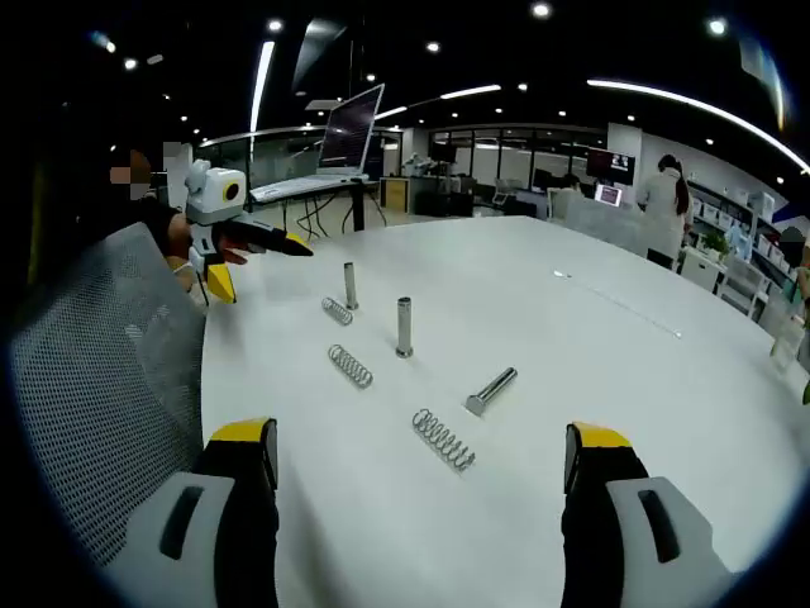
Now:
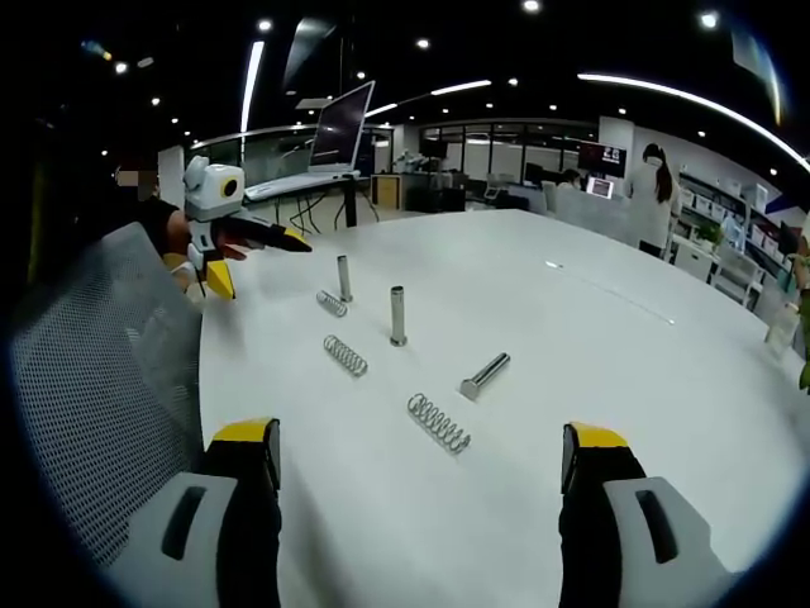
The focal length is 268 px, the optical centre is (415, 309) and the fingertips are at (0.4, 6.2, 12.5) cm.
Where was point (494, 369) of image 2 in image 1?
[500, 385]
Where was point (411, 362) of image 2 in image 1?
[417, 374]
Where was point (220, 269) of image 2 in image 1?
[221, 272]
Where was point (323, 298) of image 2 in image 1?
[328, 305]
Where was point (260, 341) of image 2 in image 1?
[261, 346]
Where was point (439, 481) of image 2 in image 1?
[443, 497]
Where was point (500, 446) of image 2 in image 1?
[504, 463]
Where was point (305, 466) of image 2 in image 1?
[304, 469]
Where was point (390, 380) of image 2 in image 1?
[395, 392]
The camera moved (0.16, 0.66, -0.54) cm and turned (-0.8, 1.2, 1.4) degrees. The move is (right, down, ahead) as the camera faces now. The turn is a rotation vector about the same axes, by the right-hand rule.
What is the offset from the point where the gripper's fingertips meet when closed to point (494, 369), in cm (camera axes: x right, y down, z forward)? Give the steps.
Same point in image 1: (500, 385)
Lens distortion: small
Corrected for the turn = (500, 385) rotated by (0.8, -1.2, -1.4) degrees = (495, 378)
Disparity in y = 378 - 369 = 9 px, too small to triangulate
Depth by eye ≈ 21.9 cm
Right of the camera ≈ 6.8 cm
Down from the camera ≈ 5.2 cm
From the fingertips = (right, down, depth) - fingertips = (6.8, 5.2, 21.9) - (0.4, 6.2, 12.5) = (6.4, -1.0, 9.4) cm
Between the fingers? no
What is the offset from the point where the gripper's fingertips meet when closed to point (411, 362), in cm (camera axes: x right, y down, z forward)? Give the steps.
Same point in image 1: (417, 374)
Lens distortion: small
Corrected for the turn = (417, 374) rotated by (0.8, -1.2, -1.4) degrees = (413, 370)
Disparity in y = 370 - 362 = 8 px, too small to triangulate
Depth by eye ≈ 23.9 cm
Right of the camera ≈ -0.3 cm
Down from the camera ≈ 4.9 cm
From the fingertips = (right, down, depth) - fingertips = (-0.3, 4.9, 23.9) - (0.4, 6.2, 12.5) = (-0.7, -1.3, 11.4) cm
Between the fingers? no
